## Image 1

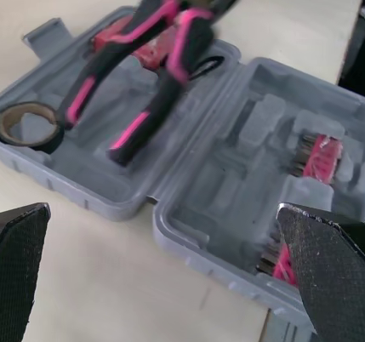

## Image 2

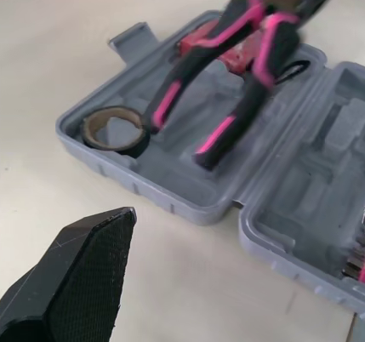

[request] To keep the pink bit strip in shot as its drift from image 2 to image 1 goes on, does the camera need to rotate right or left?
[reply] left
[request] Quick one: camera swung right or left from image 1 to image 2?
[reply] left
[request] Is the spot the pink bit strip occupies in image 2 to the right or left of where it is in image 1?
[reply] right
